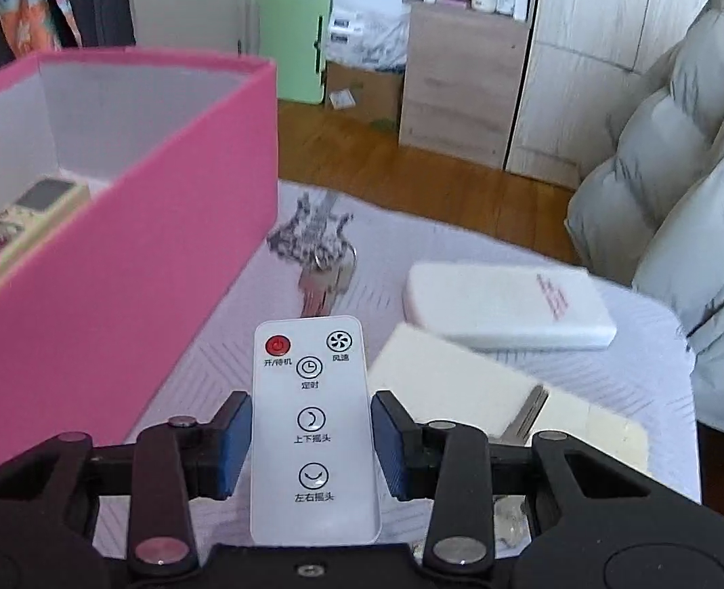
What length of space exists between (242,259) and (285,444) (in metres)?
0.176

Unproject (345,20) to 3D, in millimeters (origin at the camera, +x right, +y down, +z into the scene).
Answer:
(-44, -1121, 1877)

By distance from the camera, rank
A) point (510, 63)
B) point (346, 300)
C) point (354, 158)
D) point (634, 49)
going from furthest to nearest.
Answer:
point (354, 158) → point (510, 63) → point (634, 49) → point (346, 300)

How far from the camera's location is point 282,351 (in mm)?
140

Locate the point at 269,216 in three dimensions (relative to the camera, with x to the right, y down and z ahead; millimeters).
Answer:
(-57, -49, 311)

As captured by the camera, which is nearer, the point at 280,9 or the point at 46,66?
the point at 46,66

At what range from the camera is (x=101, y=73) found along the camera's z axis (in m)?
0.289

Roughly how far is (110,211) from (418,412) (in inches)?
5.79

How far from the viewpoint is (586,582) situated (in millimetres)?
50

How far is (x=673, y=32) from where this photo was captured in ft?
4.359

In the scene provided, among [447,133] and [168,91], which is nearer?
[168,91]

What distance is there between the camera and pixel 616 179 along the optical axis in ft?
2.688

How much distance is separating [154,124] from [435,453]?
30.0cm

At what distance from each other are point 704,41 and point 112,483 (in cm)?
92.1

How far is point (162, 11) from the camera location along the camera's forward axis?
5.158 feet

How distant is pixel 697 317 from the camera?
607mm

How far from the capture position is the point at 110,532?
17.1 cm

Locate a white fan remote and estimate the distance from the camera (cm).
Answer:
[313, 425], 12.9 cm
